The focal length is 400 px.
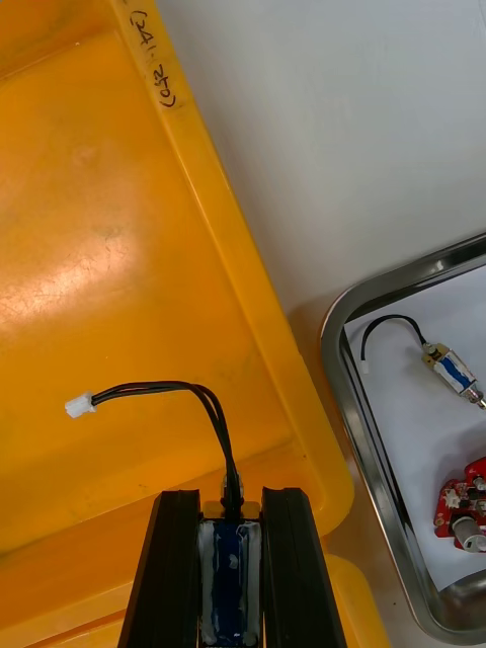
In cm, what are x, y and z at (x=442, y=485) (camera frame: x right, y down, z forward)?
(14.3, 11.7, 26.9)

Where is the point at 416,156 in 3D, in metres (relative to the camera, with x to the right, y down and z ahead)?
(0.108, -0.093, 0.234)

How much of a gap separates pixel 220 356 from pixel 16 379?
132mm

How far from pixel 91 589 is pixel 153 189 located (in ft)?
0.737

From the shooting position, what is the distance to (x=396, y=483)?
0.268 meters

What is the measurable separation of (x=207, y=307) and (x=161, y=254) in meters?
0.042

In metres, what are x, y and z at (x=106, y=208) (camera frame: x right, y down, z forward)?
(-0.075, -0.063, 0.235)

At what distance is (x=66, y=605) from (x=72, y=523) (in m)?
0.068

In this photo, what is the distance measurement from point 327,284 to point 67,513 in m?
0.234

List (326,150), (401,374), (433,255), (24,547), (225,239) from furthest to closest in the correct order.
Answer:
(24,547) > (401,374) > (326,150) > (433,255) > (225,239)

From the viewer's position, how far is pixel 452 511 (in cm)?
26.5

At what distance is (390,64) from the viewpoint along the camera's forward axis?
22.5cm

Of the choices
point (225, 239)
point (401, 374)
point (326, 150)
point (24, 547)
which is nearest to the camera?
point (225, 239)

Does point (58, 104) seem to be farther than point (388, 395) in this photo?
No

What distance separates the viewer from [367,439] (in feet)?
0.769

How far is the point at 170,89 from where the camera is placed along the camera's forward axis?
162 millimetres

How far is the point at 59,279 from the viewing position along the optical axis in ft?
0.795

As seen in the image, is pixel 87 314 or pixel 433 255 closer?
pixel 433 255

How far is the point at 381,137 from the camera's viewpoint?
0.232 m

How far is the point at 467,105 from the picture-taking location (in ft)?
0.751

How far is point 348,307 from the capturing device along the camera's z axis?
0.219 meters

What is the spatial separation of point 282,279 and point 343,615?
0.189 m

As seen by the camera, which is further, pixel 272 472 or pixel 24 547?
pixel 24 547
